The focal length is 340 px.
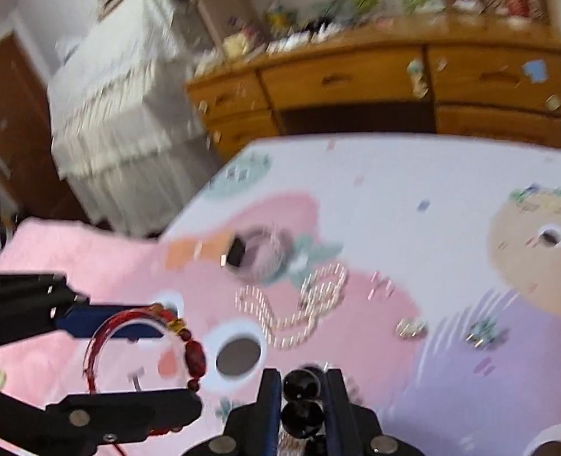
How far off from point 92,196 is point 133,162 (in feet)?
2.553

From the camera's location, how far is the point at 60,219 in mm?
2865

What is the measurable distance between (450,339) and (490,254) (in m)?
0.090

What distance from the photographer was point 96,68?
1.401 meters

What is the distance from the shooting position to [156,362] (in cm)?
29.5

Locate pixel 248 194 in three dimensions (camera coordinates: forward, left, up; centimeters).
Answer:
(45.8, 4.2, 4.6)

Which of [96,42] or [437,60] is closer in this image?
[437,60]

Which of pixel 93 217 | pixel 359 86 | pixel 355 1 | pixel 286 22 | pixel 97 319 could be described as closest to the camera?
pixel 97 319

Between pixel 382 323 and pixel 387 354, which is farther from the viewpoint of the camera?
pixel 382 323

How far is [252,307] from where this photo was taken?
30.2 cm

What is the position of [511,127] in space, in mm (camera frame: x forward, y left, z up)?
(652, -531, 264)

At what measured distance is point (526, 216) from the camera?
0.856 feet

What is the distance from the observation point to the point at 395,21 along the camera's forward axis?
2.802ft

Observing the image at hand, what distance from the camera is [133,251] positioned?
2.425 ft

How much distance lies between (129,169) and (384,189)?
1.446 metres

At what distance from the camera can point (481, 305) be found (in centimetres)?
21.7

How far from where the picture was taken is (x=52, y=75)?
1.793 m

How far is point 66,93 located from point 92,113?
0.492 metres

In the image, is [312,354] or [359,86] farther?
[359,86]

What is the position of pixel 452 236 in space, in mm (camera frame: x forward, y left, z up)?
(277, -152, -3)

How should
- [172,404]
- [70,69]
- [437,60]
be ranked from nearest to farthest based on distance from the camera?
[172,404], [437,60], [70,69]

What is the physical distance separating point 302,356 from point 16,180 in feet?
11.083

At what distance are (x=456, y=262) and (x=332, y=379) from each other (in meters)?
0.198
